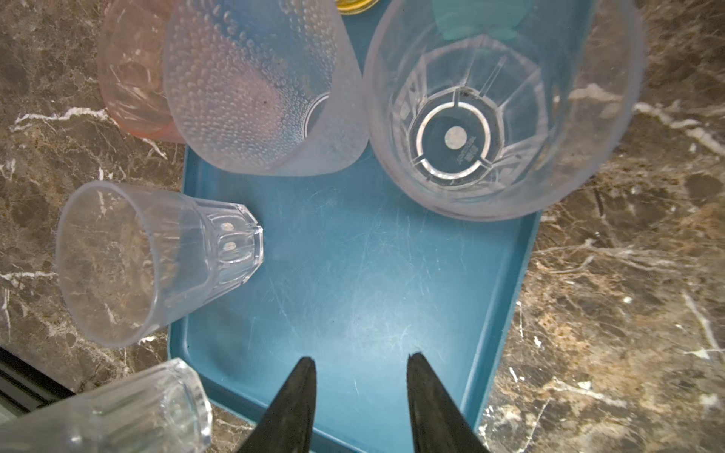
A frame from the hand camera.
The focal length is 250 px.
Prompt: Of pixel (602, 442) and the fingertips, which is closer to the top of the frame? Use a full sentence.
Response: The fingertips are nearer the top of the frame than pixel (602, 442).

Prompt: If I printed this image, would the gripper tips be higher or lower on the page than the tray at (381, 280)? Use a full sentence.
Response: In the image, the gripper tips appear lower than the tray at (381, 280).

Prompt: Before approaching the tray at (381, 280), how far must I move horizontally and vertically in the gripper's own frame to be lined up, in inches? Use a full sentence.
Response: It's 0.6 in to the right and 1.3 in down in the gripper's frame.

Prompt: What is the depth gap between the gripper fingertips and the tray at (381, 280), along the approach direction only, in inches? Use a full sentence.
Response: Along where the gripper points, the separation between its tips and the tray at (381, 280) is 3.5 in.

